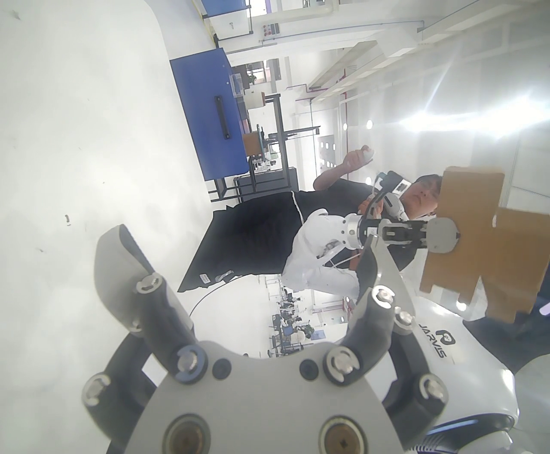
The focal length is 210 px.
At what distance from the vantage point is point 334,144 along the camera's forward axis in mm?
6732

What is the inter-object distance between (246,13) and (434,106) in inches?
187.70

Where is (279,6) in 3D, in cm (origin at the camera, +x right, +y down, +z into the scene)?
(30.3, -522.9, 452.1)

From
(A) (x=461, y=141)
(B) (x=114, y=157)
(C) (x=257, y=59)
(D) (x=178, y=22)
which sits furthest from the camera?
(C) (x=257, y=59)

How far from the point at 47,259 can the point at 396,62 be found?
7.461m

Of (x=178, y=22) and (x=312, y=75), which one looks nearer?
(x=178, y=22)

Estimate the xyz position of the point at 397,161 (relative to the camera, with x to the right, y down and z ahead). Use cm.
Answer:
(350.8, -174.9, 540.4)

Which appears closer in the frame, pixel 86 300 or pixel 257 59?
pixel 86 300

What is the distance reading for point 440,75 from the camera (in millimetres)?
4282

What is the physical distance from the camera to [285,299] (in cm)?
604.4

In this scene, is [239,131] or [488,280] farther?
[239,131]

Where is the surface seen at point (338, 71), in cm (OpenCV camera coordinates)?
(224.5, -487.6, 621.6)

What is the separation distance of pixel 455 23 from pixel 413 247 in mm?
6550

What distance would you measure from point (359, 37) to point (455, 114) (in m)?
2.945

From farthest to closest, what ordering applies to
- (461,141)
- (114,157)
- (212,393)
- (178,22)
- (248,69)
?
(248,69) > (461,141) > (178,22) > (114,157) > (212,393)

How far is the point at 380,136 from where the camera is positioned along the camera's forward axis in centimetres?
574.6

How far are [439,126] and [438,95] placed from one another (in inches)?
27.77

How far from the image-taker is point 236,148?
29.54 inches

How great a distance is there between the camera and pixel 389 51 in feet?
14.906

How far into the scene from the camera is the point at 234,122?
71.5 cm

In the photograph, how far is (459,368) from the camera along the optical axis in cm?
33.4

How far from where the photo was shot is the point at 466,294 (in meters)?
0.310

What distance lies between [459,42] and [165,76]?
6.641m
